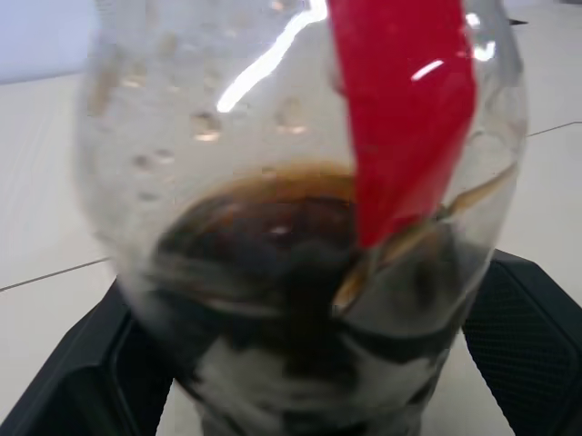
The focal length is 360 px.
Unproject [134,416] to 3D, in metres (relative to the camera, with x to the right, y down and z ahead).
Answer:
(-0.029, 0.036, 0.065)

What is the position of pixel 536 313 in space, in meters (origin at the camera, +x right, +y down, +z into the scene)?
(0.044, 0.017, 0.064)

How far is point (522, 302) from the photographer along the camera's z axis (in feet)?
0.216

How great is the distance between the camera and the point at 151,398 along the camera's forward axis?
2.78 inches

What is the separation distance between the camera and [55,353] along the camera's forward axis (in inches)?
2.39

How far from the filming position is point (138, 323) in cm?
6.5

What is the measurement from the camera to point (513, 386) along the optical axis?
0.069m

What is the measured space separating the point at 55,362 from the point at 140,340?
0.013m

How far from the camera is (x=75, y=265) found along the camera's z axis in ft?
0.562

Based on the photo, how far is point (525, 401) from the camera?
0.217 ft

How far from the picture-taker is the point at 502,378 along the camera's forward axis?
72mm

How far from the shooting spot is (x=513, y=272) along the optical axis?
69 mm

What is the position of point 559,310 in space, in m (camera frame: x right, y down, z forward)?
(0.048, 0.016, 0.063)
